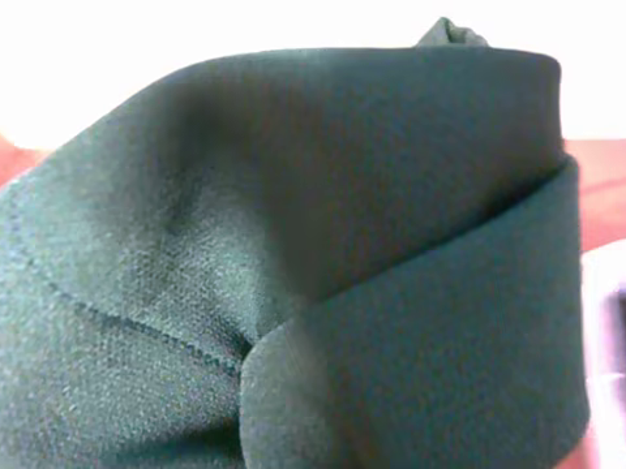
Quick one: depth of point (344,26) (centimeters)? about 38.8 centimeters
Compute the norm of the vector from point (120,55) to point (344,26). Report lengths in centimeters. about 24.4 centimeters
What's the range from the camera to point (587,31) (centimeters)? about 36.1 centimeters
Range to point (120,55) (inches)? about 18.0 inches
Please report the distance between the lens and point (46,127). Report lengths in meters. about 0.593 meters
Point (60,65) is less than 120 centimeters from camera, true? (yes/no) yes
